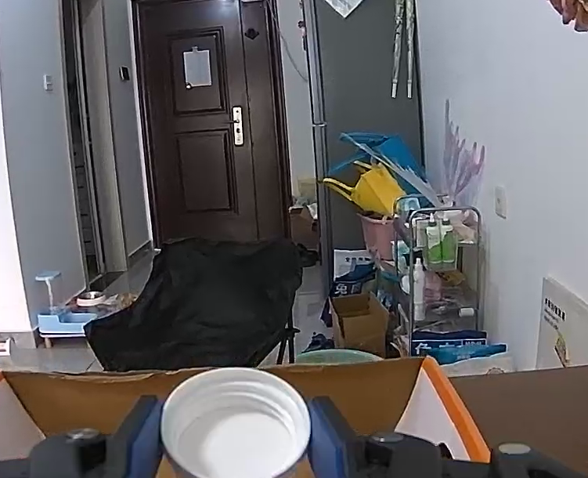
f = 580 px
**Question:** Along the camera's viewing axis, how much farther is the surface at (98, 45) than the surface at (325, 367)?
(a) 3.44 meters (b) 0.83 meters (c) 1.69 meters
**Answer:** a

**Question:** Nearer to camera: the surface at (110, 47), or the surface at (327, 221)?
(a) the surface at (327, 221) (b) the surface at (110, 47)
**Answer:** a

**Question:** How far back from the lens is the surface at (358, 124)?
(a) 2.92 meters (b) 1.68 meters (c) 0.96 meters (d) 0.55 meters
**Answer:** a

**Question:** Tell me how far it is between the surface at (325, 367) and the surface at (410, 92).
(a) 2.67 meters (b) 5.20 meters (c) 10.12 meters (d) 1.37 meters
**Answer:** a

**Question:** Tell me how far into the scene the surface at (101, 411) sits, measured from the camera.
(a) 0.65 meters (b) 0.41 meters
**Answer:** b

